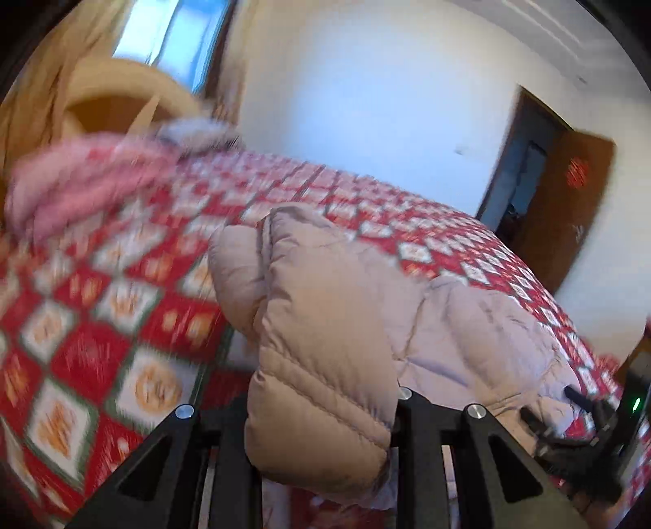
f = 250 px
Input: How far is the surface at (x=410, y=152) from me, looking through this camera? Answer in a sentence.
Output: The depth of the surface at (x=410, y=152) is 1.99 meters.
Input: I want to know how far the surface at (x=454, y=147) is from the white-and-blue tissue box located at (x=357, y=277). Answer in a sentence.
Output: I'd need a view that shows the white-and-blue tissue box, and this one doesn't.
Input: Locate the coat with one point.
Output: (x=326, y=346)
